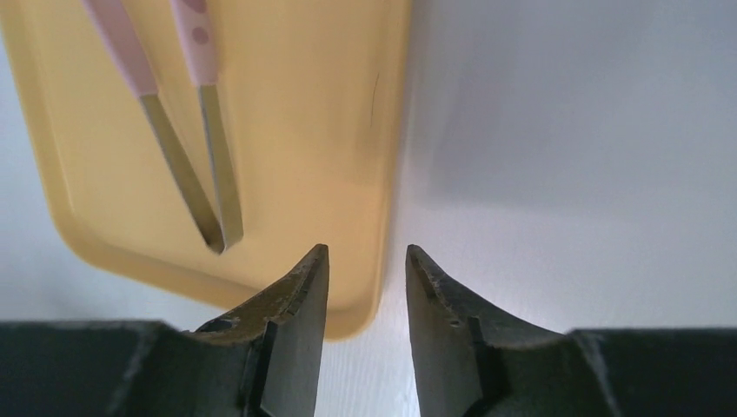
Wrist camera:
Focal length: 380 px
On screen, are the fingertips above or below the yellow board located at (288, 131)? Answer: below
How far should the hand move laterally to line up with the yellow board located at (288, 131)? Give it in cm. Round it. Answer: 4 centimetres left
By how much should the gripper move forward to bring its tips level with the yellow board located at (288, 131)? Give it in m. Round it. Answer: 0.05 metres
